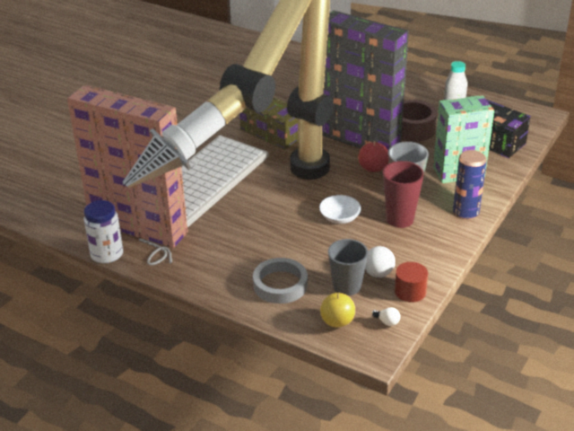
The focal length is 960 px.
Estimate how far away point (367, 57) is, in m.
1.950
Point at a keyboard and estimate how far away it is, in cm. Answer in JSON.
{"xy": [216, 173], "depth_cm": 200.2}
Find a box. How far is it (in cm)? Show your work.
Location: (365, 80)
Edge pixels: (360, 148), (368, 20)
Apparent size = √((368 − 360)² + (148 − 20)²) = 128 px
Physical size ≈ 28.5 cm
Distance = focal length × physical size / apparent size = 960 × 28.5 / 128 = 213.8 cm
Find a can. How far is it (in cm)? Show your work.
Location: (469, 184)
Edge pixels: (465, 218), (473, 150)
Apparent size = √((473 − 465)² + (218 − 150)²) = 68 px
Physical size ≈ 14.0 cm
Distance = focal length × physical size / apparent size = 960 × 14.0 / 68 = 197.6 cm
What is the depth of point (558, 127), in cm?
214.7
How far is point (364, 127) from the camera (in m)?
2.053
